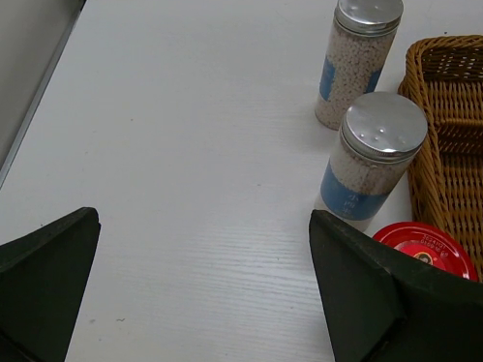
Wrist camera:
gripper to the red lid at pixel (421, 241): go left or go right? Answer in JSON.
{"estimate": "right"}
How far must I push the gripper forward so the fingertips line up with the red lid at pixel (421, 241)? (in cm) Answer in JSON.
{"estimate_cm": 3.8}
